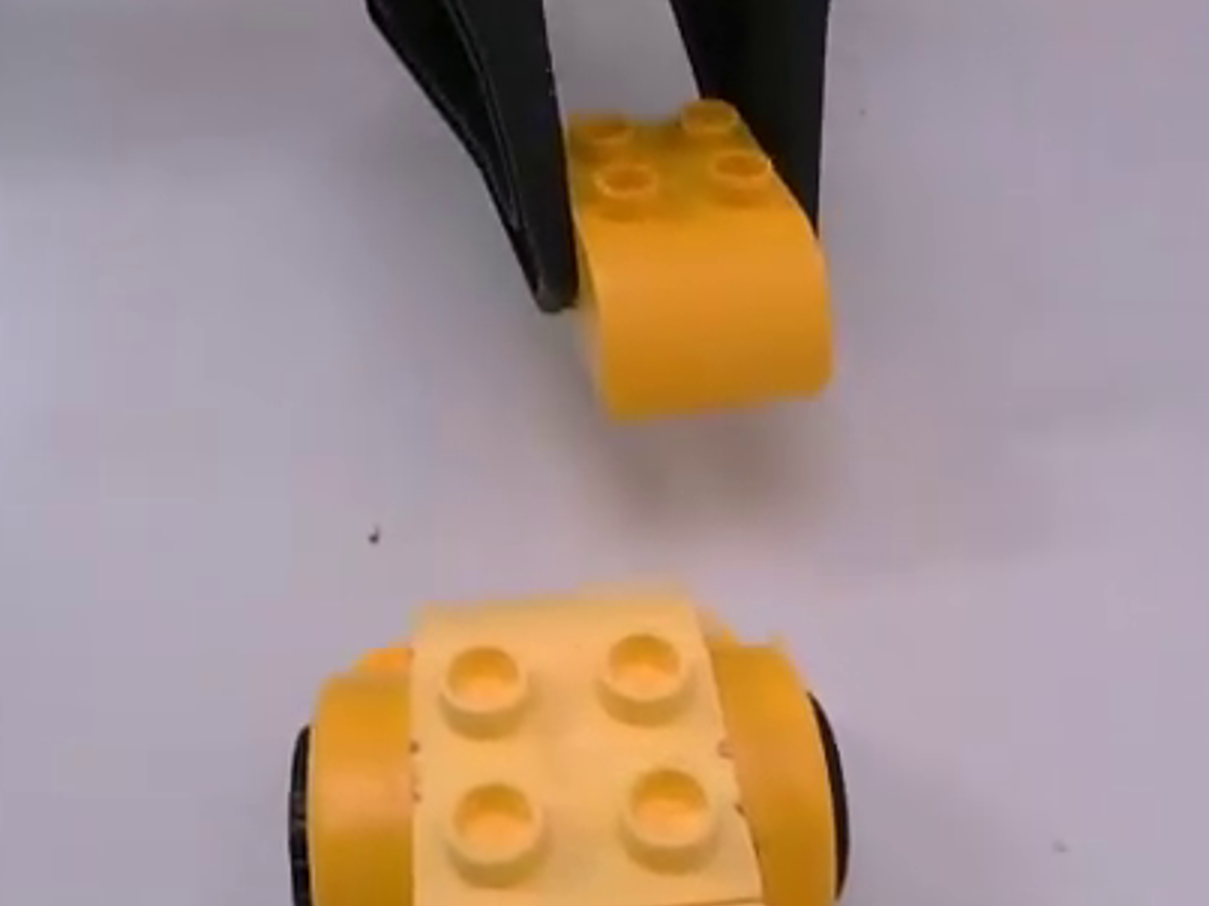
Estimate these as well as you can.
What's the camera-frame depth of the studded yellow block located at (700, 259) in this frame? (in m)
0.158 metres
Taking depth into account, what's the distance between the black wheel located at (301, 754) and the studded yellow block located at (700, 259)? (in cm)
8.3 centimetres
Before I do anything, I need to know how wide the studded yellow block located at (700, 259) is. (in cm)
3.2 centimetres
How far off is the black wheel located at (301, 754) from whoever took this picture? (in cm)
13.1 centimetres
